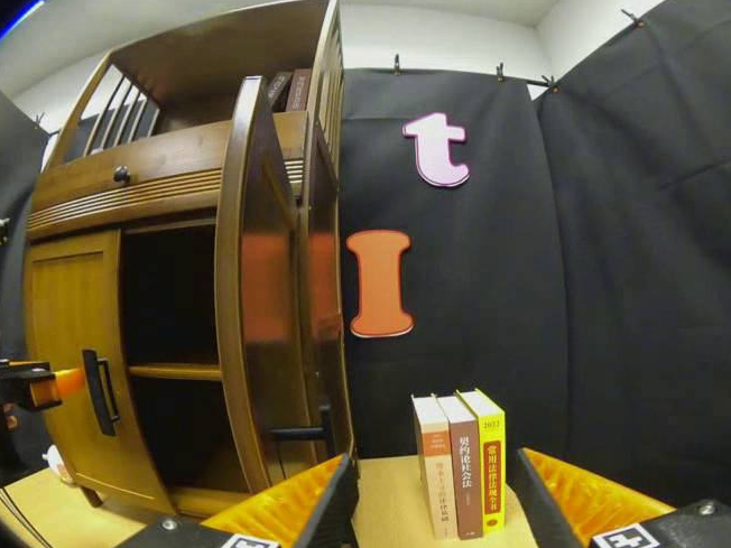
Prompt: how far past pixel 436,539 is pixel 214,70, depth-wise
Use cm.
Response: 35 cm

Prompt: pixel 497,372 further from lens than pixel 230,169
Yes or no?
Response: Yes

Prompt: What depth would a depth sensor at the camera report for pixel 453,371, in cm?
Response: 97 cm

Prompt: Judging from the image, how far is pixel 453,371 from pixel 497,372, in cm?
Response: 13 cm

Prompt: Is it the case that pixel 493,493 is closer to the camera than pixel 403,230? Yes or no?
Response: Yes

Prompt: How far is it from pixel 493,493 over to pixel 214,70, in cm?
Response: 131 cm

